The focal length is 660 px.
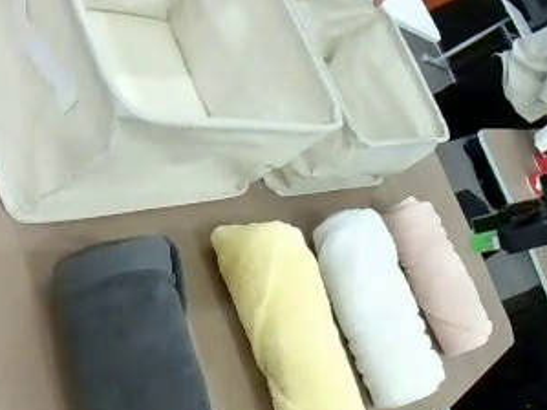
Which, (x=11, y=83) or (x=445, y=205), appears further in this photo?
(x=445, y=205)

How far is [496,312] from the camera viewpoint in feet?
3.60

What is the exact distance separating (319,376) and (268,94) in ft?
0.89

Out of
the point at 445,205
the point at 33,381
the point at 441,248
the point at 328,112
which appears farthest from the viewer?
the point at 445,205

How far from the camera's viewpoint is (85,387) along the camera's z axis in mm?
387

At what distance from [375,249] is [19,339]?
0.39m

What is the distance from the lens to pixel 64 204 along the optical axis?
0.45 meters

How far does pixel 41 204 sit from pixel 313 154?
0.32 meters

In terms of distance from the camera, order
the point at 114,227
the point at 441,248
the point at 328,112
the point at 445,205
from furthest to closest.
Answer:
the point at 445,205, the point at 441,248, the point at 328,112, the point at 114,227

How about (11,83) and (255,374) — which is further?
(255,374)

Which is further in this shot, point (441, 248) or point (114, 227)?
point (441, 248)

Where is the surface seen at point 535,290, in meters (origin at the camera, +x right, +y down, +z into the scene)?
(0.860, 0.265, 2.054)

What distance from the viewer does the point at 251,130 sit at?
0.48 metres

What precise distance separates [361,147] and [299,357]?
0.24 m

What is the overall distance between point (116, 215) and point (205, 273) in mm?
98

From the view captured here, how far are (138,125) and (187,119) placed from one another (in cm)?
4.1

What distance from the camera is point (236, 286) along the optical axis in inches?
21.88

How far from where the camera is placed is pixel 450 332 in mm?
830

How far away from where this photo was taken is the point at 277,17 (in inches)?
24.69

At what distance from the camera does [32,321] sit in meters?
0.41

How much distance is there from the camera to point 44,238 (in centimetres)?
45.4

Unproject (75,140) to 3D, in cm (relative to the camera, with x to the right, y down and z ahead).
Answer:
(-12.4, -4.3, 40.6)

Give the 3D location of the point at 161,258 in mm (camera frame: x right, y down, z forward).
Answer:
(-72, 34, 423)
